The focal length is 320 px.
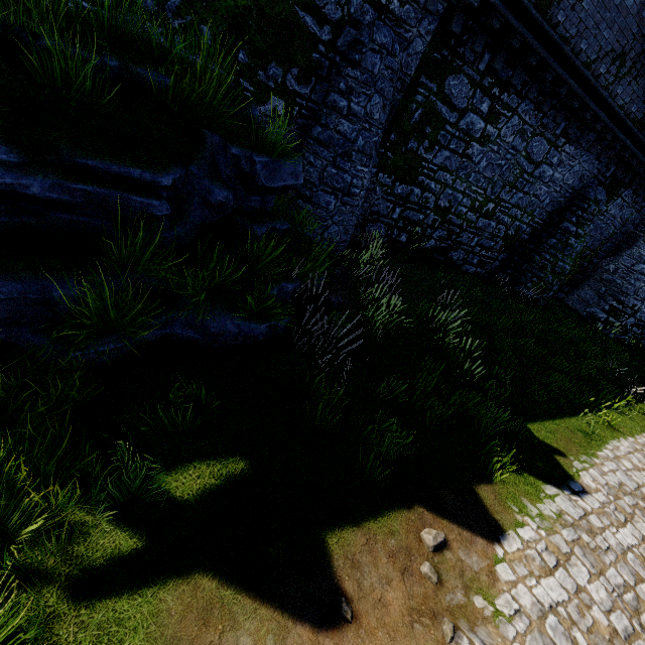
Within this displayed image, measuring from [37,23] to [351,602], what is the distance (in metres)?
7.55

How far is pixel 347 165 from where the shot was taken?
9.10 meters

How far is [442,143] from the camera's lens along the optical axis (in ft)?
36.7

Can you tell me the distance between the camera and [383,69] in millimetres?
8438

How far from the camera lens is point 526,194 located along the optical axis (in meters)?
14.2

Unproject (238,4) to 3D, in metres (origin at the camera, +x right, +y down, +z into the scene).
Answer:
(-1.88, -7.10, 7.20)

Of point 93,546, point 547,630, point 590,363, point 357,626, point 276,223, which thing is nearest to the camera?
point 93,546

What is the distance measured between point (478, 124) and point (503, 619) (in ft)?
42.9

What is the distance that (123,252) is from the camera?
12.8 ft

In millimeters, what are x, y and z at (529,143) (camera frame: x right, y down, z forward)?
(7967, -6882, 12406)

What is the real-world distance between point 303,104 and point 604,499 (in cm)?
1163

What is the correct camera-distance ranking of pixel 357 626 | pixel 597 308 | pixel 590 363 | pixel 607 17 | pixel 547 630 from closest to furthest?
pixel 357 626 → pixel 547 630 → pixel 607 17 → pixel 590 363 → pixel 597 308

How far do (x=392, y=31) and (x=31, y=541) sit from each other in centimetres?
1190

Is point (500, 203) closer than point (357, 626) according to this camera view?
No

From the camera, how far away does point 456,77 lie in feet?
32.2

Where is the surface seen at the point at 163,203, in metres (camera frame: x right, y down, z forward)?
(-2.06, -1.55, 4.18)

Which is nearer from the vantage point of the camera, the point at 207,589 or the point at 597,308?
the point at 207,589

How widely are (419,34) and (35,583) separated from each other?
41.7 feet

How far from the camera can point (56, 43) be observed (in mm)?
3668

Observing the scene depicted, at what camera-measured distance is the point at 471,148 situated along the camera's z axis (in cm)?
1169

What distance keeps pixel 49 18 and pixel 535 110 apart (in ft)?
45.5

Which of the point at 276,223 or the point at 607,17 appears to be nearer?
the point at 276,223

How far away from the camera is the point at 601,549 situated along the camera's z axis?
5.30 m
